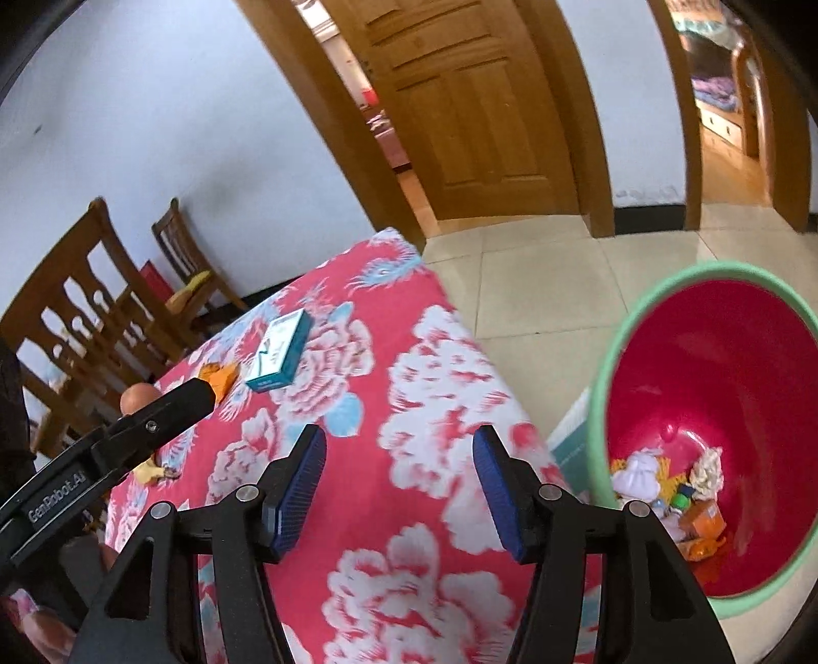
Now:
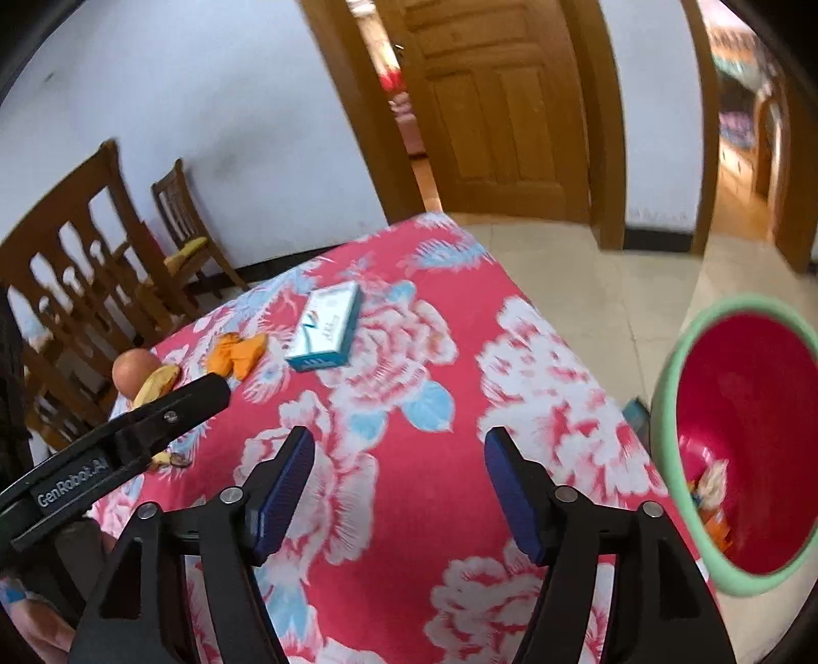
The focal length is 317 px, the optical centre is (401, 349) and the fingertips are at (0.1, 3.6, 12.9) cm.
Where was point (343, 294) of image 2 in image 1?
[291, 321]
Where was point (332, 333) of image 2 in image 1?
[277, 357]
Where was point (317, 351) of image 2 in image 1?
[265, 374]
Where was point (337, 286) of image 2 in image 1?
[291, 313]
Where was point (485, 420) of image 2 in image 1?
[387, 426]
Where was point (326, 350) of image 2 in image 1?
[271, 373]
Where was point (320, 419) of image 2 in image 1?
[267, 431]
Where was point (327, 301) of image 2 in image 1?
[279, 328]
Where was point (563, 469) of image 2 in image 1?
[449, 472]
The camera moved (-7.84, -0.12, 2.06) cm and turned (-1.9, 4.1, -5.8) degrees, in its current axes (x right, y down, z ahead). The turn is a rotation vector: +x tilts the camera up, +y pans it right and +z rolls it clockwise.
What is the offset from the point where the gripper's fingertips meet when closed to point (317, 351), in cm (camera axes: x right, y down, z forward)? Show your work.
Same point in image 1: (265, 374)
Lens distortion: too large to triangulate
Depth by eye ≈ 23.8 cm
Right of the camera = (x − centre x) × depth ÷ focal length = (317 − 401) × 23.8 ÷ 317 = -6.3 cm
Down from the camera = (y − centre y) × depth ÷ focal length = (351 − 349) × 23.8 ÷ 317 = 0.2 cm
From the fingertips = (right, down, depth) − fingertips = (-6.3, 0.2, 23.8) − (0.1, 3.6, 12.9) = (-6.4, -3.4, 10.9) cm
If I closed now, would that point be between the fingertips? no
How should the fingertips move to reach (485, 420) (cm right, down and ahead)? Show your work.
Same point in image 1: (387, 426)
Lens distortion: small
Without the rotation = (387, 426) rotated by (1.9, -4.1, 5.8) degrees = (357, 412)
Shift in x = 357 − 485 = -128 px
Pixels from centre = 357 − 401 = -44 px
Depth = (focal length × move right − pixels from centre × move ahead) ÷ shift = (317 × (-7.84) − (-44) × 2.06) ÷ (-128) = (-2485.28 − (-90.64)) ÷ (-128) = -2394.64 ÷ (-128) = 18.7 cm
Right of the camera ≈ 5.2 cm
Down from the camera ≈ 4.4 cm
From the fingertips = (right, down, depth) − fingertips = (5.2, 4.4, 18.7) − (0.1, 3.6, 12.9) = (5.1, 0.8, 5.8) cm
If I closed now, would that point be between the fingertips? no
